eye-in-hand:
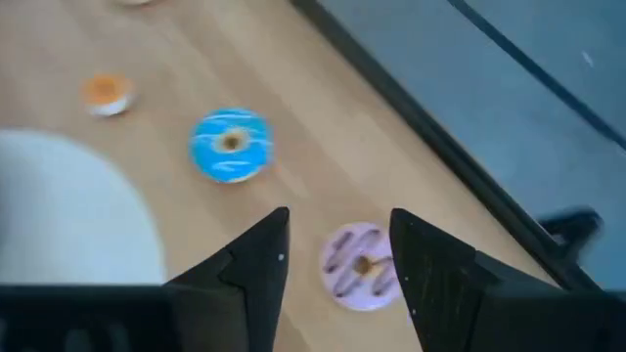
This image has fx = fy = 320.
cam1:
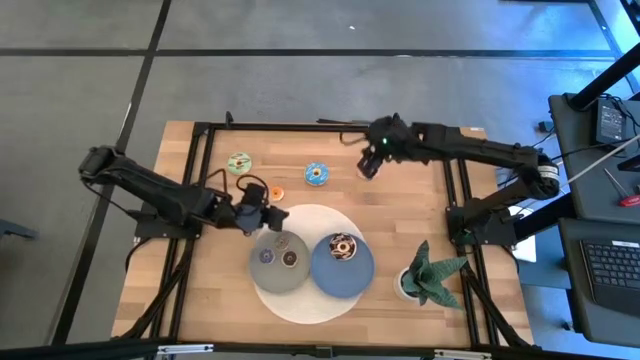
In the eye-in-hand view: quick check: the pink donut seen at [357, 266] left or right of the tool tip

Right.

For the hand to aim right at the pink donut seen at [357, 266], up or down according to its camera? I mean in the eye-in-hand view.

Down.

